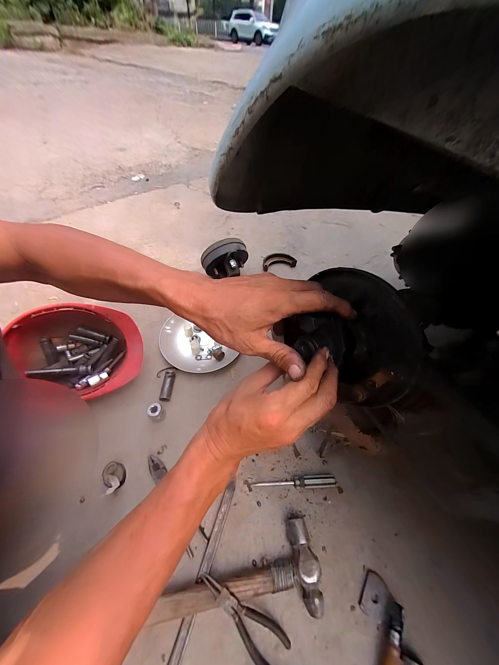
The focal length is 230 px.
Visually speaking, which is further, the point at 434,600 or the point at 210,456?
the point at 434,600

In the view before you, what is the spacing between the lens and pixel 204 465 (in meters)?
0.224

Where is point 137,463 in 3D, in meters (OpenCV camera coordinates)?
(-0.249, 0.291, 0.502)

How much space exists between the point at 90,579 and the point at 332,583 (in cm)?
43.9

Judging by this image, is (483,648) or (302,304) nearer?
(302,304)

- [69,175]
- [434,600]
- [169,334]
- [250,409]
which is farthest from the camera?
[69,175]

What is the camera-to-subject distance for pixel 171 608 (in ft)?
1.163

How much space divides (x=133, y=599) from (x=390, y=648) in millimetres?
455

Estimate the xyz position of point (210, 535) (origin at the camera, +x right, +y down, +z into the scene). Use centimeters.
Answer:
(-7.5, 38.7, 42.9)

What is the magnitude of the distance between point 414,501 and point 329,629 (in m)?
0.278

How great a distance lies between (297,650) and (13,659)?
1.361 feet

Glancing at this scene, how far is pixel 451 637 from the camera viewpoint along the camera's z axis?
377 millimetres

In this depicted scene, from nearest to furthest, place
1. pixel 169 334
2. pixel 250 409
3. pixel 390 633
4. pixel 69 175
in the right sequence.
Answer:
1. pixel 250 409
2. pixel 390 633
3. pixel 169 334
4. pixel 69 175

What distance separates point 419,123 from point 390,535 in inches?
25.74

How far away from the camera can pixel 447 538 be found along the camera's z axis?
17.73 inches

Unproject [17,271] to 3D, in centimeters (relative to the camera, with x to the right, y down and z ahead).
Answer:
(-27.7, -7.3, 26.8)

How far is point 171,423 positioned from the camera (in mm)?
559

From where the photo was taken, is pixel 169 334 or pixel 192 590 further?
pixel 169 334

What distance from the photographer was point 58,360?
564 millimetres

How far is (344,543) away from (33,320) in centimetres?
80.5

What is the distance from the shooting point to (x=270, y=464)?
515 mm

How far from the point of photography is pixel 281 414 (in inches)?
7.91

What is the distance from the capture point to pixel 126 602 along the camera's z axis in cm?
17.9
